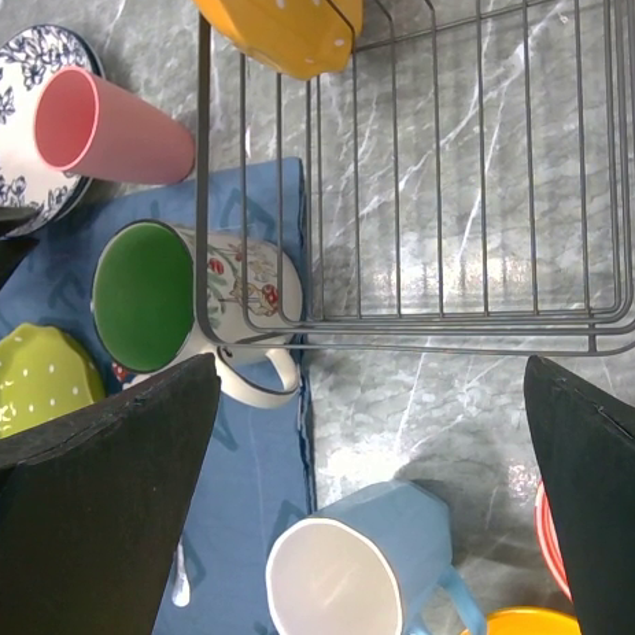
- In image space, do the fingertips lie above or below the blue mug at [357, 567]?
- In the image, the fingertips are above the blue mug at [357, 567].
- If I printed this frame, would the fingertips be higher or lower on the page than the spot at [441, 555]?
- The fingertips are higher in the frame.
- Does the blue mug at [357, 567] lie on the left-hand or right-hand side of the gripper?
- Left, I think.
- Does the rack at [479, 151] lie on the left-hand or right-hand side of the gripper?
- Right, I think.
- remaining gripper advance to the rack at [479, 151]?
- Something like 23.1 cm.
